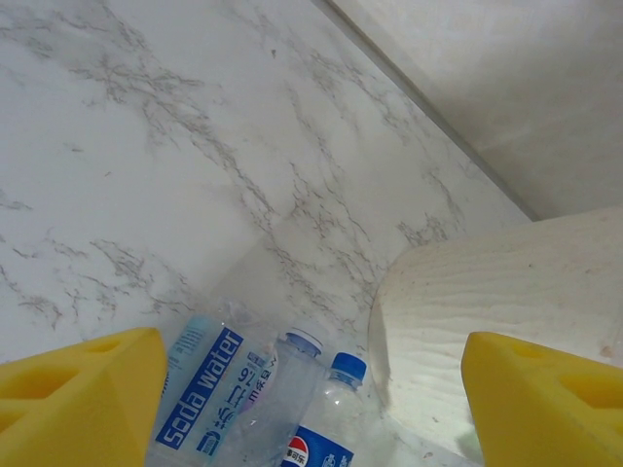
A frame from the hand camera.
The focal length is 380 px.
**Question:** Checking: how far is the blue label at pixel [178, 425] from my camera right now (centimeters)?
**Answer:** Its depth is about 23 centimeters.

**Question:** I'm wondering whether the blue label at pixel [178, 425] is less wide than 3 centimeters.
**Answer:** Yes

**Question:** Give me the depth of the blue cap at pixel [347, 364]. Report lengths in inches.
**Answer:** Roughly 13 inches from the viewpoint.

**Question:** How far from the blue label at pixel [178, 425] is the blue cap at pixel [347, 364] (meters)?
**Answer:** The distance is about 0.15 meters.

